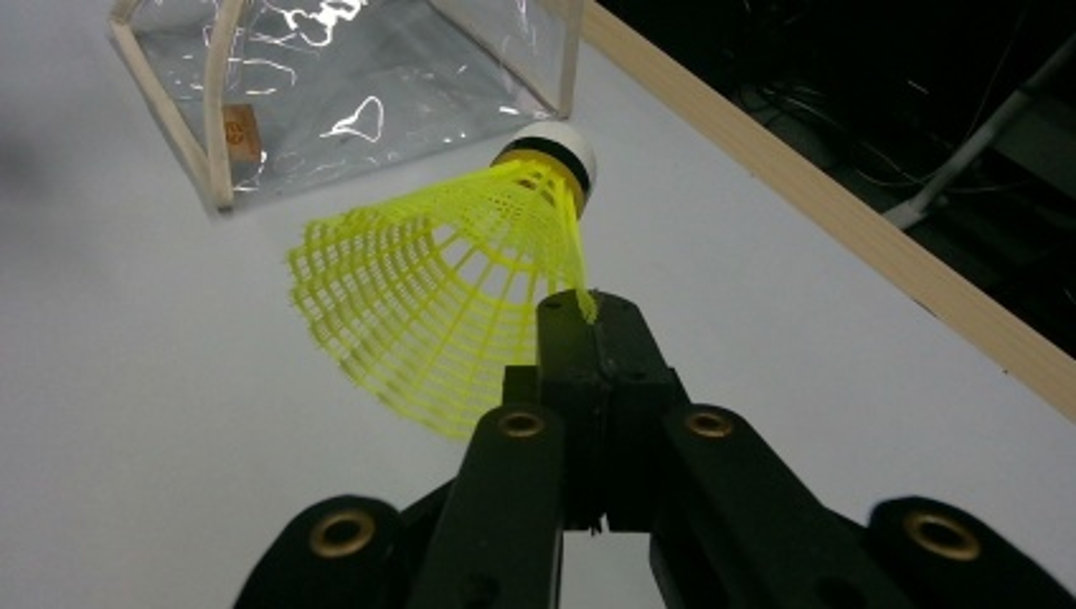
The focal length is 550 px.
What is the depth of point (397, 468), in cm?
23.6
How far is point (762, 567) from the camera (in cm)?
5.0
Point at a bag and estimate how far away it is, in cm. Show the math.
Location: (303, 92)
Endpoints: (148, 104), (569, 104)
Size in the image = 569 − 148 = 421 px
Actual size ≈ 27.5 cm
Depth = focal length × actual size / size in the image = 550 × 27.5 / 421 = 35.9 cm
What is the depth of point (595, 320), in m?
0.103
